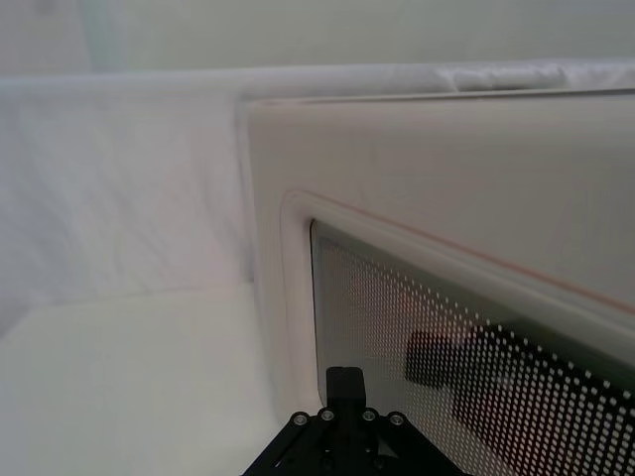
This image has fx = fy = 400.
> From the camera, how far is the spot at pixel [202, 101]?
485 millimeters
> At what distance from the camera does the spot at pixel [449, 56] appear?
663 millimeters
> What is the true 3D distance from the spot at pixel [107, 209] to the spot at pixel [28, 258]?
122 millimeters
> The spot at pixel [107, 209] — depth?
511 millimeters
